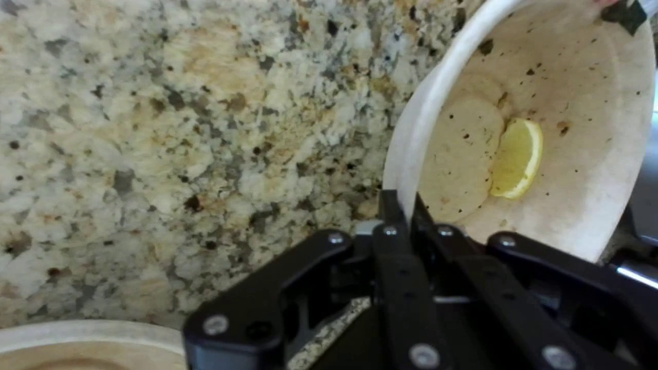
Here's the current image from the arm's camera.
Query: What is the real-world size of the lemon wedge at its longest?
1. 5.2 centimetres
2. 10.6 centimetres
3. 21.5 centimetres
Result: 1
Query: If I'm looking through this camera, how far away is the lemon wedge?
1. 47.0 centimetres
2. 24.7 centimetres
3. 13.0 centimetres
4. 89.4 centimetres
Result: 2
